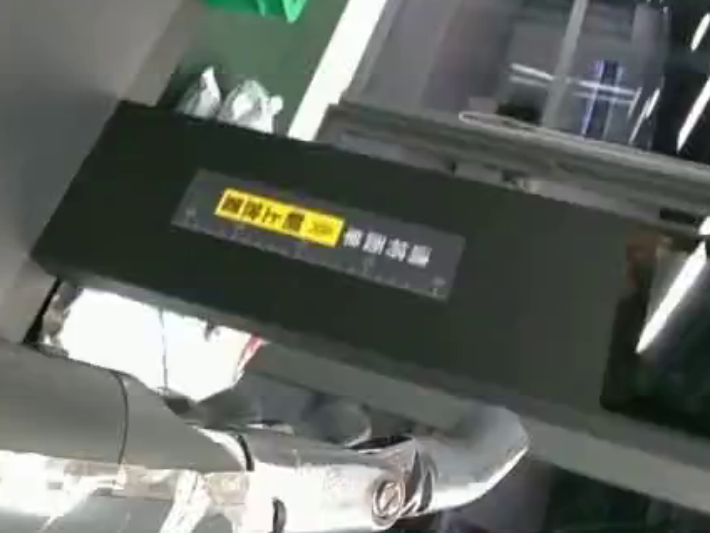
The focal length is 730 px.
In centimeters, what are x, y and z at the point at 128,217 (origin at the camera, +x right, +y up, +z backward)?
(-14.9, 3.3, -47.4)

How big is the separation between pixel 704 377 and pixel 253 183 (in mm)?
291

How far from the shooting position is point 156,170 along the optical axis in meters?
0.49

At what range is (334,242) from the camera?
449 mm

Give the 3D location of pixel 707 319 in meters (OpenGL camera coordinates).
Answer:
(0.196, -0.029, -0.405)

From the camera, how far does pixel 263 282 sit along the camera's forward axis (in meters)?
0.44

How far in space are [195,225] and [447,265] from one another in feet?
0.54

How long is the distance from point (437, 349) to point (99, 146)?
0.28 meters

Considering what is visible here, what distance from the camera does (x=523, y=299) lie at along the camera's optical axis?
41.8 centimetres

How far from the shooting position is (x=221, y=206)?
46.9 cm

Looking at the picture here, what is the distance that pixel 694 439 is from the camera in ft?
1.25

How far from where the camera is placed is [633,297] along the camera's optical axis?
41.3 cm

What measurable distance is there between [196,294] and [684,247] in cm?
29.2

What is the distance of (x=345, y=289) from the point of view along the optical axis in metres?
0.43

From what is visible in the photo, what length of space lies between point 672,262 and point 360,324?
184mm

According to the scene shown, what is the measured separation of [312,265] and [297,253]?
0.01 m

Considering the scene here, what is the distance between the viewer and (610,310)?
41.1 cm

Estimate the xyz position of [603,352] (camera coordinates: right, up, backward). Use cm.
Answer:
(13.7, -4.7, -40.1)
